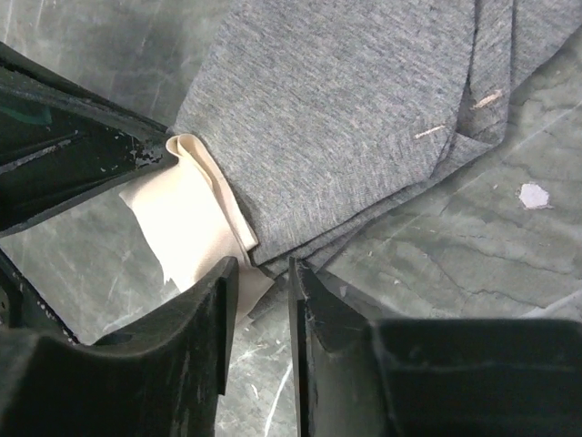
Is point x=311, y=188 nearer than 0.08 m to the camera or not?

no

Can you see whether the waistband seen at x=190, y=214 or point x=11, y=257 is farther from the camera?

point x=11, y=257

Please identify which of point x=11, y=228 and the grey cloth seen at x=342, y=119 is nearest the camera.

the grey cloth seen at x=342, y=119

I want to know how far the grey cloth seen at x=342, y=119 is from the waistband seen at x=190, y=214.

roughly 0.074 m

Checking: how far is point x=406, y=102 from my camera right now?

roughly 0.111 m

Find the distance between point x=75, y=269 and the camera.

roughly 0.254 m

